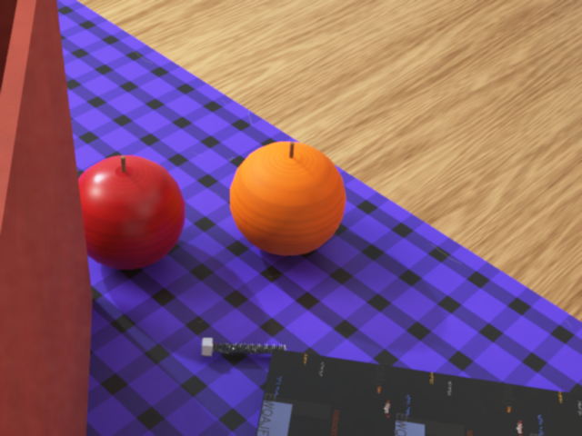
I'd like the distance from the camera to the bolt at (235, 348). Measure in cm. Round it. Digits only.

49

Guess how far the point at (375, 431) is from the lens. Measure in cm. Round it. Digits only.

45

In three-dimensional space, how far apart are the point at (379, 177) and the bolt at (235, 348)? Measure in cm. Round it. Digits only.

136

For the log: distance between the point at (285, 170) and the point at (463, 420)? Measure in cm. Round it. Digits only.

17

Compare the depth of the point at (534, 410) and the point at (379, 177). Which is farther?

point at (379, 177)

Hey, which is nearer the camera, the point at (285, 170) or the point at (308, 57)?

point at (285, 170)

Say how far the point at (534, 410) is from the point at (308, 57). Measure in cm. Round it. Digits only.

173

